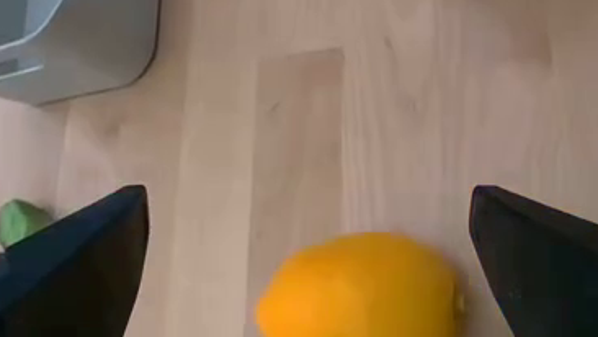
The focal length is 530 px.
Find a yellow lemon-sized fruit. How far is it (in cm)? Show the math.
Pixel: (355, 308)
Edge pixels: (255, 310), (456, 310)
Span in pixels = 456 - 255 = 201 px
True span ≈ 7.4 cm
Distance from the camera = focal length · true span / span in pixels = 530 · 7.4 / 201 = 19.5 cm
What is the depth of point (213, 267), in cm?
26.8
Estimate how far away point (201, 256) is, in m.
0.273
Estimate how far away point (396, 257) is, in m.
0.188
